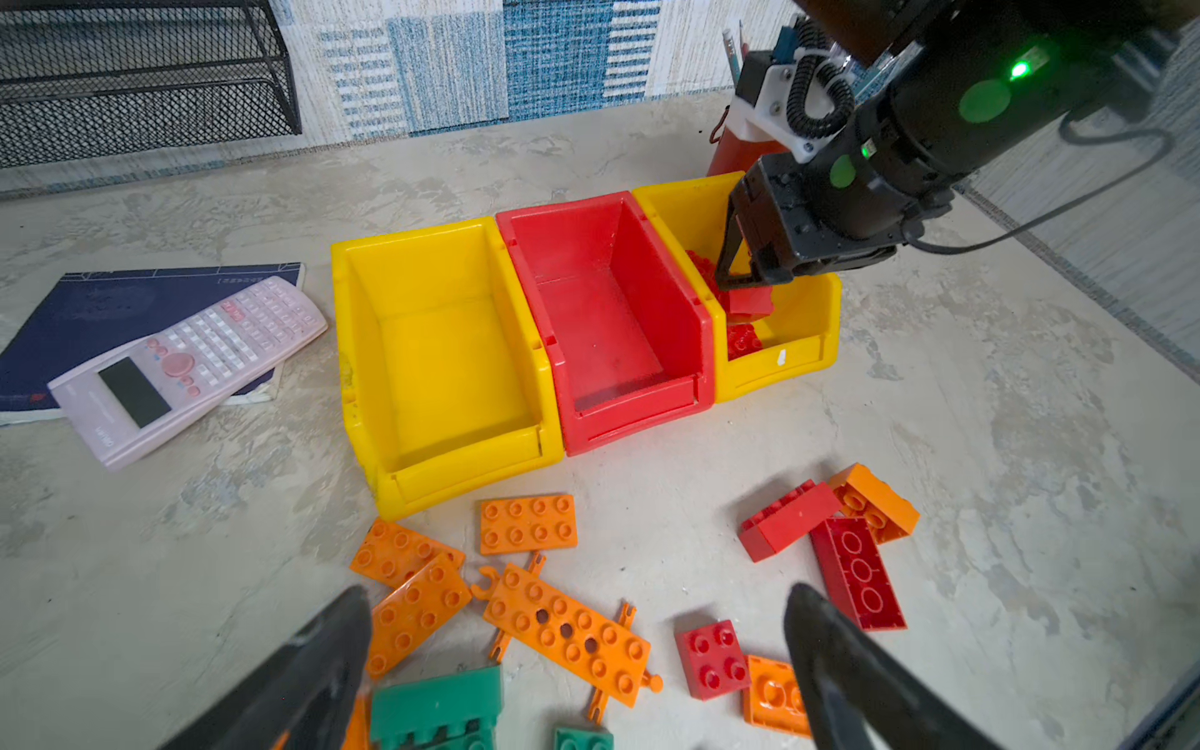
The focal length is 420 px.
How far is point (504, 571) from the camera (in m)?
0.26
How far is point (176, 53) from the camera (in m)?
0.39
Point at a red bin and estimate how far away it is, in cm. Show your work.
Position in the image: (624, 416)
Edges: (583, 201), (651, 426)
Size in pixels = sqrt((651 - 583)**2 + (426 - 201)**2) = 235 px
Actual size ~ 18.2 cm
Depth = focal length * actual size / size in pixels = 420 * 18.2 / 235 = 32.5 cm
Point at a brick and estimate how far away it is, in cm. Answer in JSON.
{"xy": [750, 302], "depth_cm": 35.1}
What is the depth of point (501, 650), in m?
0.25
